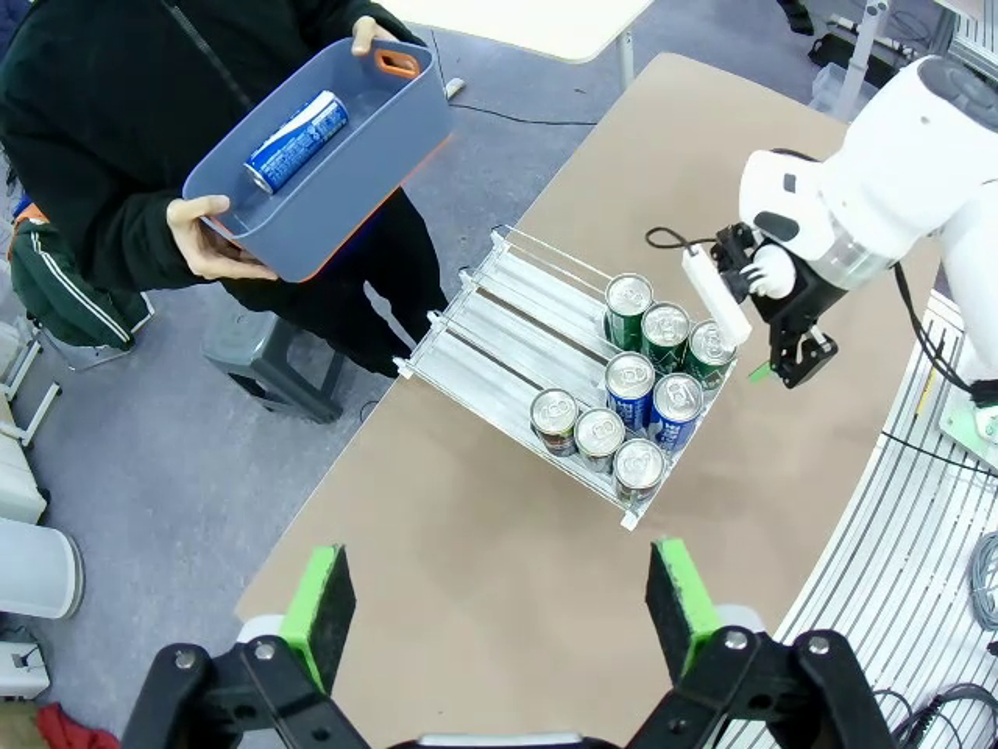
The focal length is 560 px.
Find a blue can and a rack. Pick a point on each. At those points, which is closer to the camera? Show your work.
Blue can: at (629, 370), depth ≈ 56.1 cm
Rack: at (518, 334), depth ≈ 75.1 cm
Compare the depths: 56.1 < 75.1
Closer to the camera: blue can
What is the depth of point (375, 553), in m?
0.695
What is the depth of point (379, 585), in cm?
67.9
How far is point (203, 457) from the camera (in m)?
1.828
